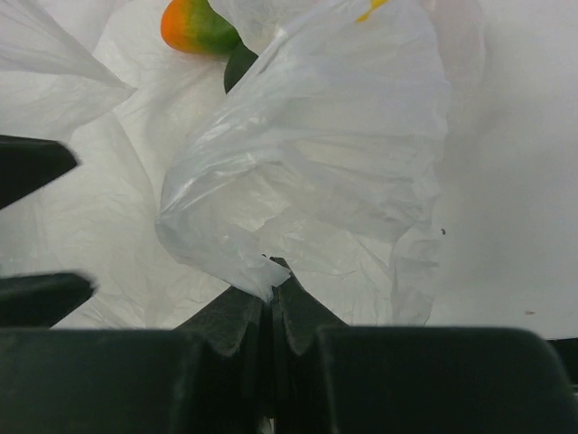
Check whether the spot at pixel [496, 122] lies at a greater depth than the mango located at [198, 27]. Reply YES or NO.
NO
